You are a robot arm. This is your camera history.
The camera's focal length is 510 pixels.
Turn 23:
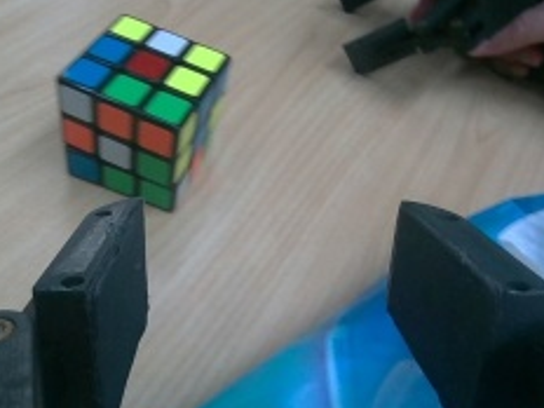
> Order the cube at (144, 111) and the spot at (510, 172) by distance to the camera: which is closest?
cube at (144, 111)
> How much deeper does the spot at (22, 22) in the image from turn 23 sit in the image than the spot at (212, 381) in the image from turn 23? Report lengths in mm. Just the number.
103
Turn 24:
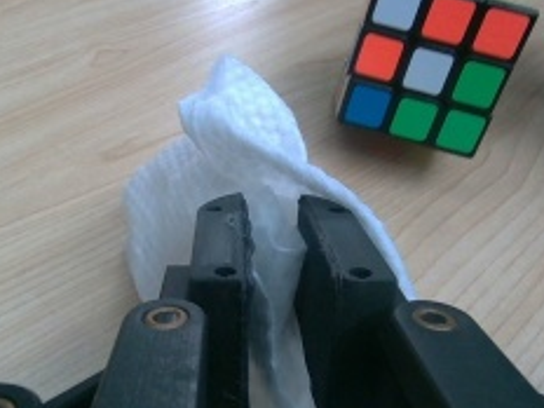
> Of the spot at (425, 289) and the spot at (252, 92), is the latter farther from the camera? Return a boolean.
False
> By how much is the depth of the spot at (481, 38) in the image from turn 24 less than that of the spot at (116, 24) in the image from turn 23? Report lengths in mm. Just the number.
30
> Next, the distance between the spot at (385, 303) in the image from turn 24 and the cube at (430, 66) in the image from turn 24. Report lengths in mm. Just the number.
148
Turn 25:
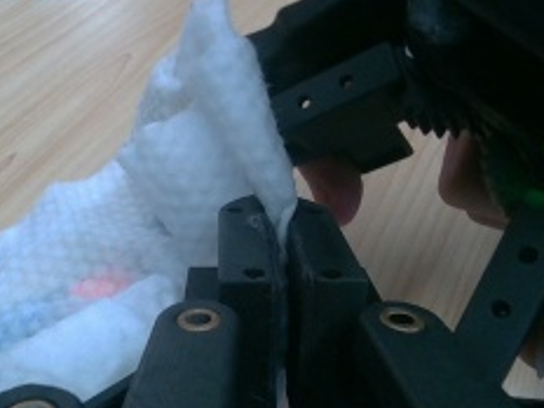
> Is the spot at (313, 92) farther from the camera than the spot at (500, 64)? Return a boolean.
True
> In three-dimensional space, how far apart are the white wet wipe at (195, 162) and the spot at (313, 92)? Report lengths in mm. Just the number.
32
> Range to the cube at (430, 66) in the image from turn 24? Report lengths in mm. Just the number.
203
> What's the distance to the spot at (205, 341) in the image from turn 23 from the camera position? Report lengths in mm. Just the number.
207
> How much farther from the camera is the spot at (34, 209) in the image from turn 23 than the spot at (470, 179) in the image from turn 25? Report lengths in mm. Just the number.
71
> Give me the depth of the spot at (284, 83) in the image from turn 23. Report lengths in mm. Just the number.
321
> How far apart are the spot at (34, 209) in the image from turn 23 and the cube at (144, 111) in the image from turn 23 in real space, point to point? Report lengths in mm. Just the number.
75
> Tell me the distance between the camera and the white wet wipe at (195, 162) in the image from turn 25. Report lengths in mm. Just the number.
107
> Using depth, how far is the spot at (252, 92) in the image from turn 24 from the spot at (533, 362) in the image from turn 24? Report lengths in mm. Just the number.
135
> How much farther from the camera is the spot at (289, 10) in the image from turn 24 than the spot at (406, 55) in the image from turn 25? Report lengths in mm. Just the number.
188
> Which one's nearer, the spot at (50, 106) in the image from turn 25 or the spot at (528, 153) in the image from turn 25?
spot at (528, 153) in the image from turn 25
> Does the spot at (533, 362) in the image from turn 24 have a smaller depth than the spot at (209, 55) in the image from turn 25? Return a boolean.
False
